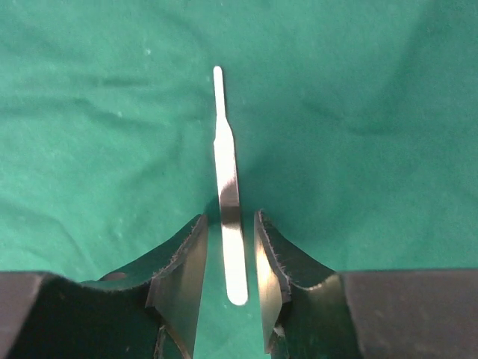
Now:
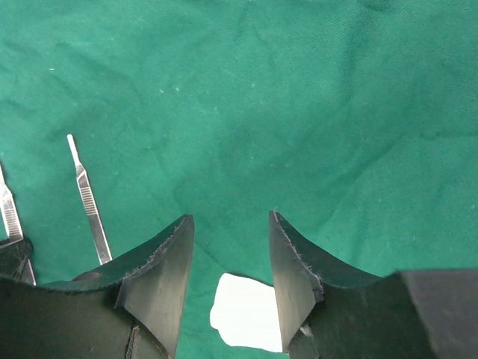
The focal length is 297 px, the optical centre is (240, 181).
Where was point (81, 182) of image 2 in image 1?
hidden
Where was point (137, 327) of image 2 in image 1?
on the gripper
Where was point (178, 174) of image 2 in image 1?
hidden
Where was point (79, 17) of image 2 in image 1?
out of view
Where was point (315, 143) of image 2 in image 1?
hidden
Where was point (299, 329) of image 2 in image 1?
on the gripper
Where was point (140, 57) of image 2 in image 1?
[65, 198]
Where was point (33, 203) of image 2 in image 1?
out of view
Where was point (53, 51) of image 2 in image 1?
out of view
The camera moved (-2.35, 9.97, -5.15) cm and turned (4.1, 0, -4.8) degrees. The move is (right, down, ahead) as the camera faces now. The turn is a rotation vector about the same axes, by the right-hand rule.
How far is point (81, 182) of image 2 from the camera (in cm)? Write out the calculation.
In image 1: hidden, so can't triangulate
Estimated depth ≈ 23.3 cm
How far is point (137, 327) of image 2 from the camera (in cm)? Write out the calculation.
In image 1: it moves with the camera, so can't triangulate
Estimated depth ≈ 7.2 cm
